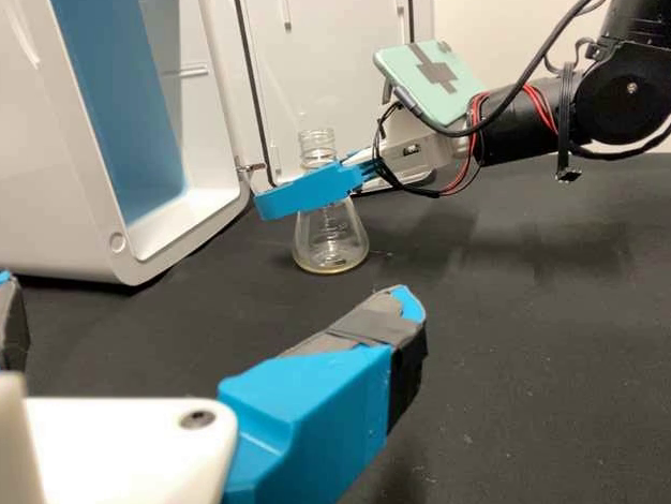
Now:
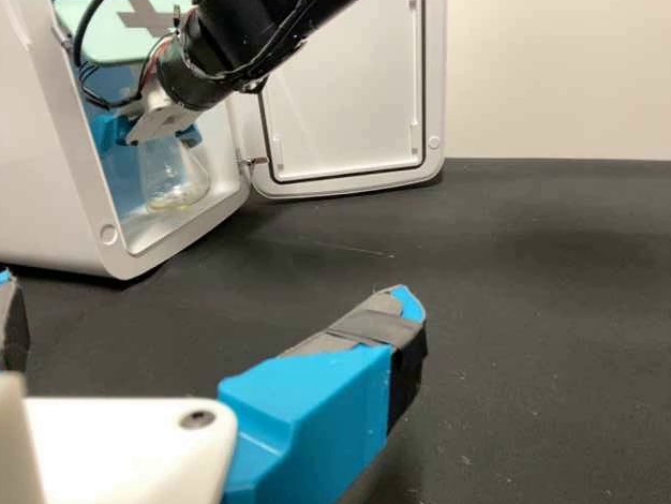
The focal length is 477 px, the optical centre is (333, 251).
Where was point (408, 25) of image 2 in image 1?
[398, 32]
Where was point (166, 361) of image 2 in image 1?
[179, 361]
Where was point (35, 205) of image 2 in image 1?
[46, 217]
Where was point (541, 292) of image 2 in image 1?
[536, 281]
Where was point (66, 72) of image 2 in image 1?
[76, 92]
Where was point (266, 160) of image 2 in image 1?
[264, 166]
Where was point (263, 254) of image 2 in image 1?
[266, 257]
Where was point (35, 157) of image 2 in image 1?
[46, 170]
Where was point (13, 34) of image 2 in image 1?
[22, 54]
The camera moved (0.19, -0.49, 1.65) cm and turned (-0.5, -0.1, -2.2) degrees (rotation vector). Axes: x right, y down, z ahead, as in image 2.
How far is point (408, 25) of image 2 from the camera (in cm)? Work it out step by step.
Match in image 1: (398, 32)
Lens distortion: small
With the camera's turn undone = (398, 32) rotated by (0.5, 0.1, 2.2) degrees = (408, 30)
Parallax in y = 30 - 25 = 5 px, too small to triangulate
Depth: about 58.4 cm
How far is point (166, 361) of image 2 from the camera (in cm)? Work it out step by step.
Match in image 1: (179, 361)
Lens distortion: small
With the camera's turn undone = (179, 361) rotated by (0.5, 0.1, 2.2) degrees = (176, 351)
Parallax in x = 176 - 166 = 10 px
Pixels from centre = 176 - 333 = -157 px
Depth = (focal length * move right - pixels from centre * move ahead) / parallax = (477 * 0.19 - (-157) * 1.65) / 10 = (90.63 - (-259.05)) / 10 = 349.68 / 10 = 35.0 cm
